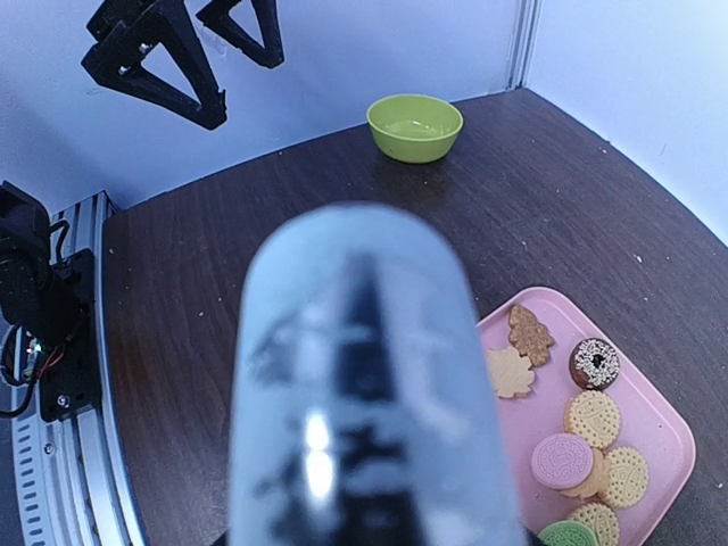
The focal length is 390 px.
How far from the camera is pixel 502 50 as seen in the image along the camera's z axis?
0.582 m

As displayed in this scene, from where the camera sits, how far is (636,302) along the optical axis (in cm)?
32.0

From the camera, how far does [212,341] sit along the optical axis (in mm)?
305

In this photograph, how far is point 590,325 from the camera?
0.960 ft

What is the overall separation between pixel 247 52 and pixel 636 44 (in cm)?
52.6

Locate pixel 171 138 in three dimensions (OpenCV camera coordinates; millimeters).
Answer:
(-263, -175, 446)

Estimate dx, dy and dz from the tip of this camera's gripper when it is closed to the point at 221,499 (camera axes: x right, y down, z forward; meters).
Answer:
(-0.106, 0.107, 0.133)

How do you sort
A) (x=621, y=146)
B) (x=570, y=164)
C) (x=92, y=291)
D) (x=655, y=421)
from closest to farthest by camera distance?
(x=655, y=421) → (x=92, y=291) → (x=570, y=164) → (x=621, y=146)

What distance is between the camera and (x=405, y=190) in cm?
42.0

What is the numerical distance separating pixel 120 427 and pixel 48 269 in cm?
14.4

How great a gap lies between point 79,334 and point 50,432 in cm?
9.9

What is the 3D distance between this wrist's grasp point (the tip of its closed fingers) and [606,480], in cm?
21.3

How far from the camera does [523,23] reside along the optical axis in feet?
1.790

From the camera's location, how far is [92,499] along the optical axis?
211mm

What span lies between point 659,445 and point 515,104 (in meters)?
0.531

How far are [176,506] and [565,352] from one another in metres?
0.327

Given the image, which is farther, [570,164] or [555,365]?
[570,164]

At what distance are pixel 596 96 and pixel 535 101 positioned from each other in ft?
0.356

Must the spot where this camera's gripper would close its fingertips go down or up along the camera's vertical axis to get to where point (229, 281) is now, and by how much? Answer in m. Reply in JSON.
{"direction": "up", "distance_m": 0.044}

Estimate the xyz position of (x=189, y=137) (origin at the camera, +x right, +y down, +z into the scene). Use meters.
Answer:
(-0.242, -0.178, 0.458)

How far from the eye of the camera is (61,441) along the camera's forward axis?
0.235 m

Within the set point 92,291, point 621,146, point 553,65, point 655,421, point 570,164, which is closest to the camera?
point 655,421

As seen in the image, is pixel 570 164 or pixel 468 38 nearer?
pixel 570 164

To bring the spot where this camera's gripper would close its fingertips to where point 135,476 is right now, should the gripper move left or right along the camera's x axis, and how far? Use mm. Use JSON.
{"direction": "left", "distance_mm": 181}

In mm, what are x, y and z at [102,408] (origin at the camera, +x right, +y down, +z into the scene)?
(-228, 119, 261)

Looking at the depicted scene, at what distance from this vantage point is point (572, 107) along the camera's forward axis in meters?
0.560
